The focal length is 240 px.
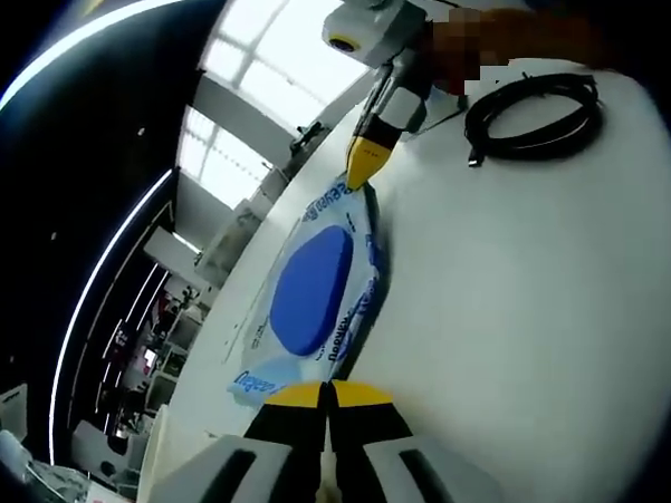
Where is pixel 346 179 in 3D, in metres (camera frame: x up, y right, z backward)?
(0.066, 0.010, -0.210)

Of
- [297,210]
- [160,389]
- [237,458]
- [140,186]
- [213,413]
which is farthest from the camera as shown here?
[140,186]

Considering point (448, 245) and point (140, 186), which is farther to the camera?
point (140, 186)

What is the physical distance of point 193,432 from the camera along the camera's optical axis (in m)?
0.260

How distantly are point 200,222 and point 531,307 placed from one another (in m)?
5.910

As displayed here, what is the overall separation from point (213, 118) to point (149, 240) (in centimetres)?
311.7

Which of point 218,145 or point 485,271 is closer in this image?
point 485,271

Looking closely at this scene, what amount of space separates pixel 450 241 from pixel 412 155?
0.154m

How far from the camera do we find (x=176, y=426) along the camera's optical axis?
1.219ft

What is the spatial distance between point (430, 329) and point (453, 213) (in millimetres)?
79

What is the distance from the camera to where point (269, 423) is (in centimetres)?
6.4

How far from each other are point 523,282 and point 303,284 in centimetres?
16.1

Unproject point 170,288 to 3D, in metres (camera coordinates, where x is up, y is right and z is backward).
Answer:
(-0.759, -3.733, -4.351)

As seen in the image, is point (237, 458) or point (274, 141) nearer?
point (237, 458)

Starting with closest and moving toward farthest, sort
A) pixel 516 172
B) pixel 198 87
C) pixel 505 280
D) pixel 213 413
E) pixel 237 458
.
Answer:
pixel 237 458 < pixel 505 280 < pixel 516 172 < pixel 213 413 < pixel 198 87

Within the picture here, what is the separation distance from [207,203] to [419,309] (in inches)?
203.14

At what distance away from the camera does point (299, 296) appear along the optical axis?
19.0 centimetres

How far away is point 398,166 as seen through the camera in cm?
25.4

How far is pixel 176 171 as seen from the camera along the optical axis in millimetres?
3944

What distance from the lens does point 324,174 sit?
0.561 m

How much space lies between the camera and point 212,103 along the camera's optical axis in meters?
2.517

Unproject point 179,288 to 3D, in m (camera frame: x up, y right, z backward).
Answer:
(-0.763, -3.517, -4.438)

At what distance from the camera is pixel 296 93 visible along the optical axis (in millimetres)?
2253
